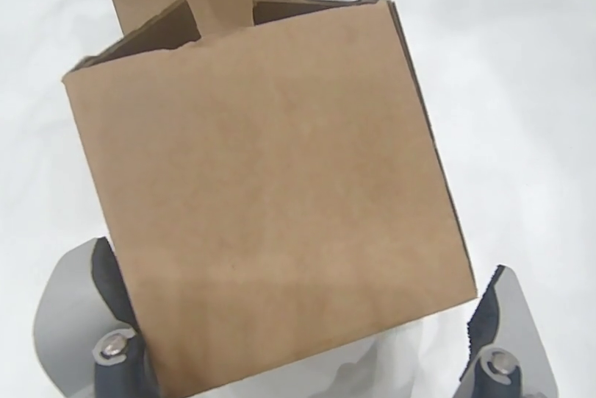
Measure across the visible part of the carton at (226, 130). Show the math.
Actual span ≈ 8.6 cm
Endpoints: (91, 171), (414, 74)
Span in pixels = sqrt((414 - 91)^2 + (171 - 74)^2) = 337 px
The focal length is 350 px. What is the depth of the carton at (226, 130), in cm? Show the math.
Depth = focal length * actual span / span in pixels = 350 * 8.6 / 337 = 8.9 cm
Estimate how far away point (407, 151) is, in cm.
9.4
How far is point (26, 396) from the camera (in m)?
0.147
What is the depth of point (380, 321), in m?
0.090
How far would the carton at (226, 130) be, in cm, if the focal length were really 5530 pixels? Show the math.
Depth = focal length * actual span / span in pixels = 5530 * 8.6 / 337 = 141.1 cm
